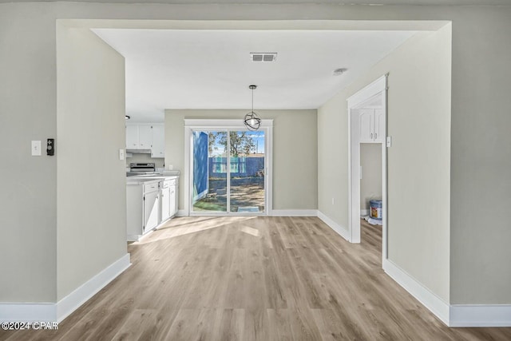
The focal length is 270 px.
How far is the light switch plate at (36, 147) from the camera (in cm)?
202.9
